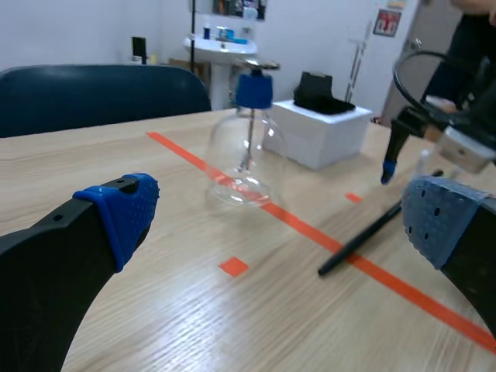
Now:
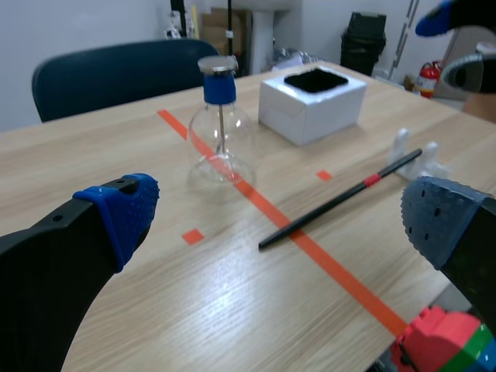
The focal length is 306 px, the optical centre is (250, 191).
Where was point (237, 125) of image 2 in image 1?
[270, 135]
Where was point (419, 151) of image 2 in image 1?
[440, 172]
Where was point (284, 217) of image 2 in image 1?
[333, 240]
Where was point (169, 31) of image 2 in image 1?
hidden
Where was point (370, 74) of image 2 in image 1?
hidden
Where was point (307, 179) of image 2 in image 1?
[337, 201]
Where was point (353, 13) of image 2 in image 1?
[303, 73]
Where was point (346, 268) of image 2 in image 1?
[427, 294]
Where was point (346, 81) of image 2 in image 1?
[353, 107]
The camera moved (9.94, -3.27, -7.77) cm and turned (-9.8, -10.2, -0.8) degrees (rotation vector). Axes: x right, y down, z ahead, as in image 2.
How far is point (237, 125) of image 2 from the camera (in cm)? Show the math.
Same point in image 1: (270, 135)
Lens distortion: small
With the camera's turn undone = (270, 135) rotated by (9.8, 10.2, 0.8) degrees = (330, 77)
Disparity in x = 330 - 237 = 93 px
Pixels from centre = 330 - 250 = 80 px
Depth = (focal length * move right - pixels from centre * move ahead) / disparity = (306 * 9.94 - 80 * (-7.77)) / 93 = (3041.64 - (-621.6)) / 93 = 3663.24 / 93 = 39.4 cm
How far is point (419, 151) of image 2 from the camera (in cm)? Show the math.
Same point in image 1: (440, 172)
Lens distortion: small
With the camera's turn undone = (440, 172) rotated by (9.8, 10.2, 0.8) degrees = (534, 115)
Disparity in x = 534 - 419 = 115 px
Pixels from centre = 534 - 250 = 284 px
Depth = (focal length * move right - pixels from centre * move ahead) / disparity = (306 * 9.94 - 284 * (-7.77)) / 115 = (3041.64 - (-2206.68)) / 115 = 5248.32 / 115 = 45.6 cm
